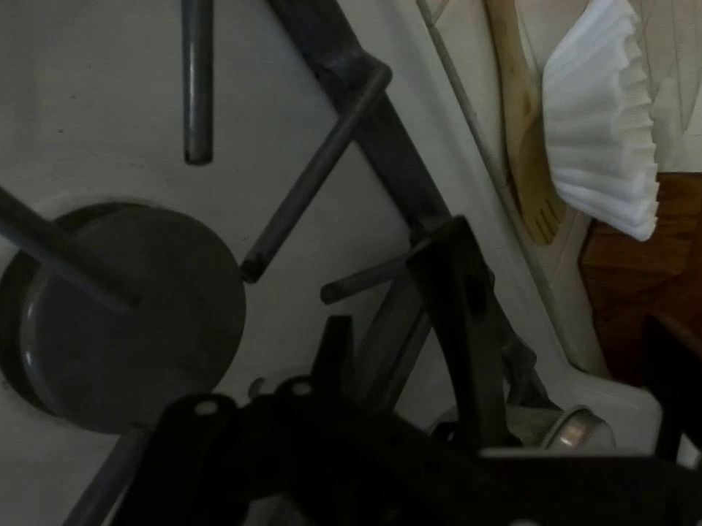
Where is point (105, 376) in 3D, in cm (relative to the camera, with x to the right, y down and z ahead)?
(-6.7, 3.1, 15.5)

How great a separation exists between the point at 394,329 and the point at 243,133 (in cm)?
12.4

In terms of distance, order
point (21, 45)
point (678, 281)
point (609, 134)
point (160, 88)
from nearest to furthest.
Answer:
point (21, 45), point (160, 88), point (609, 134), point (678, 281)

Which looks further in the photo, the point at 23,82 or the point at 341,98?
the point at 341,98

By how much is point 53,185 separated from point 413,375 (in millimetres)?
198

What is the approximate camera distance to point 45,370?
145mm

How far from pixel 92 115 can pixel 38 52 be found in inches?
0.74

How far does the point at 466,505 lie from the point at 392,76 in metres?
0.196

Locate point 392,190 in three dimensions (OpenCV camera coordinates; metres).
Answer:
(0.020, -0.035, 0.256)

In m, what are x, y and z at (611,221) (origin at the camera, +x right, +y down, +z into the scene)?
(0.153, -0.024, 0.302)

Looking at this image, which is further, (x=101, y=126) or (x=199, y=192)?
(x=199, y=192)

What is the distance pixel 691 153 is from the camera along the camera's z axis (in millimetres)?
648

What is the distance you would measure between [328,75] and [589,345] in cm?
36.9

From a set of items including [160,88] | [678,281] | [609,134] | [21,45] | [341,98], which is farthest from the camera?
[678,281]

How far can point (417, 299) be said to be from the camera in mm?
274

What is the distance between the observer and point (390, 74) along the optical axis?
213 millimetres

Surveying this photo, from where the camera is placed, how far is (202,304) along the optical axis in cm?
17.4

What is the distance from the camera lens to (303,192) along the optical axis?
0.186 m

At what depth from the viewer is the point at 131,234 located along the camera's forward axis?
157 millimetres

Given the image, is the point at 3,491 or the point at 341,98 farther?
the point at 341,98

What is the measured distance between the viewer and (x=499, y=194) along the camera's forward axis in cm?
32.0

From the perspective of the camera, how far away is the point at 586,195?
302 millimetres

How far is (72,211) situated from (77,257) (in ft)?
0.131
